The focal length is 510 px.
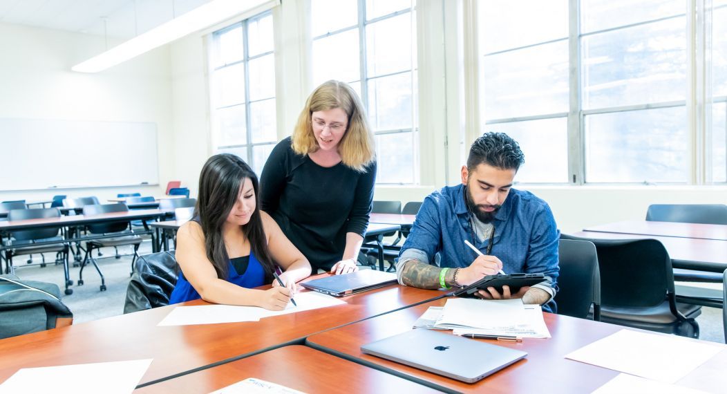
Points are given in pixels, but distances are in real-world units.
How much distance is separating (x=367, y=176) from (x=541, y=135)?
11.5ft

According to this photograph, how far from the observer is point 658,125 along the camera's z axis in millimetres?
4441

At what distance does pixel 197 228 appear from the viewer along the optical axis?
71.5 inches

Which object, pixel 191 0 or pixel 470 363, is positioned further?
pixel 191 0

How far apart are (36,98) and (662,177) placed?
378 inches

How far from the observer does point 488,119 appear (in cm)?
549

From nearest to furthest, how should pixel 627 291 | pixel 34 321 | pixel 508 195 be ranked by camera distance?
pixel 34 321, pixel 508 195, pixel 627 291

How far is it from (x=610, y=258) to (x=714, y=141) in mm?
2625

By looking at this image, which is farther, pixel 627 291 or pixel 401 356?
pixel 627 291

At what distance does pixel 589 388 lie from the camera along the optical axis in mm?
876

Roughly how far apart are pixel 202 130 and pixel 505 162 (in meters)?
8.89

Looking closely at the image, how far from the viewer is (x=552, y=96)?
505 centimetres

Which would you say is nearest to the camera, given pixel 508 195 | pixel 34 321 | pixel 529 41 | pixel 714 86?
pixel 34 321

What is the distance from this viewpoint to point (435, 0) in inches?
219

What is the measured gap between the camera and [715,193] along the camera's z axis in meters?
3.88

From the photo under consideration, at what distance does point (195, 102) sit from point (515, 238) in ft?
30.2

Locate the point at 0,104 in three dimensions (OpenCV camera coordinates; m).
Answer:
(-6.11, -1.55, 8.63)

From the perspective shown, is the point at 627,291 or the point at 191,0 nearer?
the point at 627,291

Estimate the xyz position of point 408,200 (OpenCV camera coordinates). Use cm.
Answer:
(53, 4, 607)

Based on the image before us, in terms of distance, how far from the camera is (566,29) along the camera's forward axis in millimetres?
4914

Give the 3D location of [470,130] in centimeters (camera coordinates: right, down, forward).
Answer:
(113, -71, 545)

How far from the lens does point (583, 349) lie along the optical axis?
1070 mm

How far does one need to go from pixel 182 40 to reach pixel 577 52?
7953 mm
